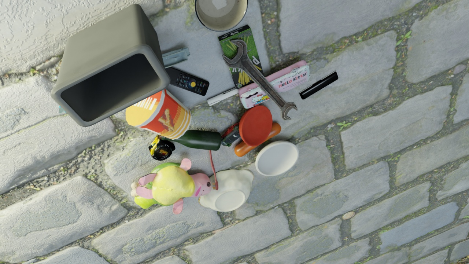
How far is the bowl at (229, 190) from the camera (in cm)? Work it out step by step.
Edge pixels: (199, 197), (248, 197)
Actual size across the line of sight ~ 16.8 cm
Apparent size = 248 - 199 = 49 px
Focal length ~ 340 px
Depth = focal length * actual size / apparent size = 340 * 16.8 / 49 = 116.6 cm
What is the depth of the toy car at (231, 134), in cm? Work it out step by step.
Edge pixels: (221, 143), (238, 128)
Actual size across the line of sight ~ 7.0 cm
Apparent size = sqrt((238 - 221)**2 + (143 - 128)**2) = 23 px
Depth = focal length * actual size / apparent size = 340 * 7.0 / 23 = 103.5 cm
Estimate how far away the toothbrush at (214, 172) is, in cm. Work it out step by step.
Edge pixels: (210, 150), (216, 190)
Actual size across the line of sight ~ 12.6 cm
Apparent size = sqrt((216 - 210)**2 + (190 - 150)**2) = 40 px
Depth = focal length * actual size / apparent size = 340 * 12.6 / 40 = 107.1 cm
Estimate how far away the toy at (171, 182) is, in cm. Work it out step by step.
Edge pixels: (134, 201), (191, 161)
Actual size across the line of sight ~ 21.4 cm
Apparent size = sqrt((191 - 134)**2 + (201 - 161)**2) = 70 px
Depth = focal length * actual size / apparent size = 340 * 21.4 / 70 = 103.9 cm
